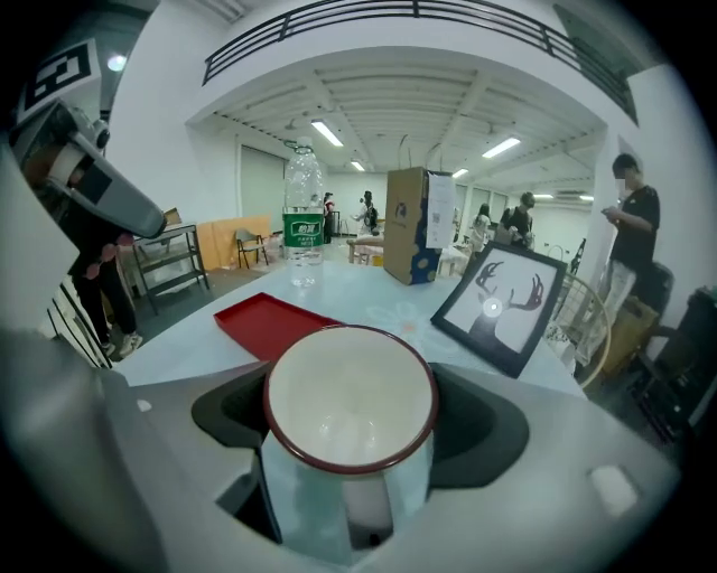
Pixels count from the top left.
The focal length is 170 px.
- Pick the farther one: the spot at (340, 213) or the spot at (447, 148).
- The spot at (340, 213).
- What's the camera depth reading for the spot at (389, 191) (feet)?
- 1.3 feet.
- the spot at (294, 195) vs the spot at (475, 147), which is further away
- The spot at (475, 147).
